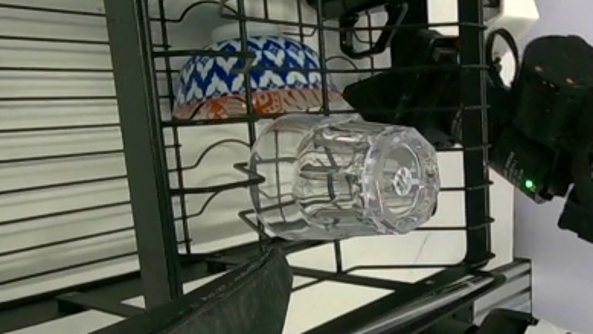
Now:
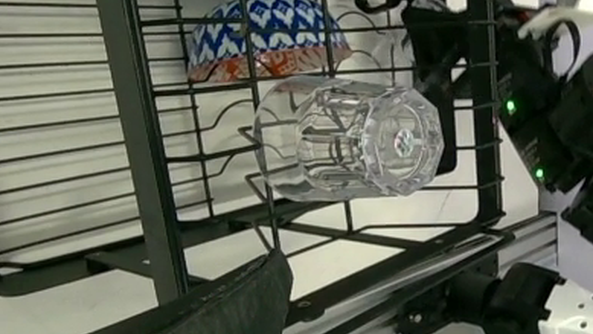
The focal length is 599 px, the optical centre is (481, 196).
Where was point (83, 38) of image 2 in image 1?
[70, 74]
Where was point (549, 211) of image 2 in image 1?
[522, 257]
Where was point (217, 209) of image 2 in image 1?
[195, 249]
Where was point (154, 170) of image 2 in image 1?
[158, 201]
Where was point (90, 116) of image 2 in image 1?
[70, 152]
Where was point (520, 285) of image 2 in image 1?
[496, 330]
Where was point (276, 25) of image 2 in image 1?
[267, 65]
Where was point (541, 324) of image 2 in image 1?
out of view
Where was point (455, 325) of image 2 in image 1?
out of view
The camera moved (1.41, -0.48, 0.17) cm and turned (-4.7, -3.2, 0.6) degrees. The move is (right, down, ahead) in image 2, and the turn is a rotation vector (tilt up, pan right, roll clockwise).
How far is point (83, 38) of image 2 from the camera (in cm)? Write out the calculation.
Same point in image 1: (70, 74)
Lens distortion: too large to triangulate
Depth by eye ~ 38.7 cm
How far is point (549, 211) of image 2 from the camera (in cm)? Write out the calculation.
Same point in image 1: (522, 257)
Lens distortion: small
Without the rotation = (522, 257) rotated by (4.7, 3.2, -0.6) degrees = (556, 207)
Shift in x = 556 - 549 = 7 px, too small to triangulate
Depth by eye ~ 98.5 cm
